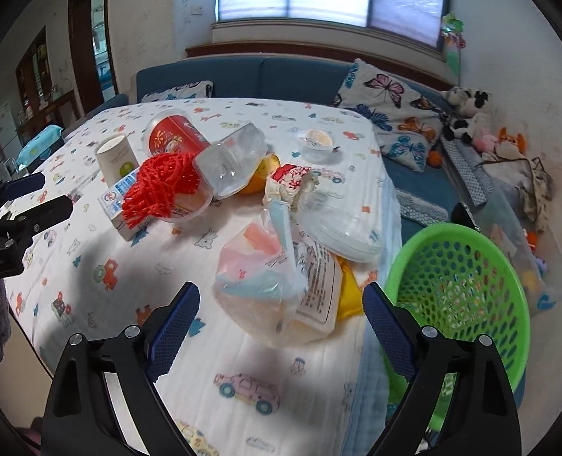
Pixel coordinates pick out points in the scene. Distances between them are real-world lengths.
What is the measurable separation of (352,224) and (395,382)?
175 mm

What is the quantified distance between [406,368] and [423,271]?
0.976 feet

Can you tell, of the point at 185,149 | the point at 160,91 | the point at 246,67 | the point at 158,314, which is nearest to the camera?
the point at 158,314

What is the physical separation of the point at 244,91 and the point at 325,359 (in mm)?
1378

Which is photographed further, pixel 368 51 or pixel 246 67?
pixel 368 51

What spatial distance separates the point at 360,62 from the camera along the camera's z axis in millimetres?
876

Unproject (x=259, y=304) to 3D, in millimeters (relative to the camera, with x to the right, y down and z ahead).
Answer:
(-13, 45, 126)

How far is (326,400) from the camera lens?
133 millimetres

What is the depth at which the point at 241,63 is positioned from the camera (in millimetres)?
1048

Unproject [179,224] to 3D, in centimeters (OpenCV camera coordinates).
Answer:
(-11.8, -0.4, 24.3)

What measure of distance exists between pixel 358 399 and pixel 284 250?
0.14 m

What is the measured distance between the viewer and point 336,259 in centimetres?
18.5

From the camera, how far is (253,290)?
128 mm

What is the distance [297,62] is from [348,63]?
0.985 feet

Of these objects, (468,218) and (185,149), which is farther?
(468,218)

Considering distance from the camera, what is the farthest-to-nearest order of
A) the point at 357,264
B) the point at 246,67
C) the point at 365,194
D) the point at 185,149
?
the point at 246,67, the point at 365,194, the point at 185,149, the point at 357,264

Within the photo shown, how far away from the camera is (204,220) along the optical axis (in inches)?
9.79

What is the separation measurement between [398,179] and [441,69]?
143.3cm

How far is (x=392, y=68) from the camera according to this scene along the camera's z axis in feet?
3.42

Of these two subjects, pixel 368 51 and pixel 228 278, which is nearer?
pixel 228 278

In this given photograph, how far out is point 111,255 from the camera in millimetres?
207

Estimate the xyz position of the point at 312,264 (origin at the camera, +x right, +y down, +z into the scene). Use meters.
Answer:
(0.022, 0.025, 0.155)

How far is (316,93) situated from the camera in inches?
41.74
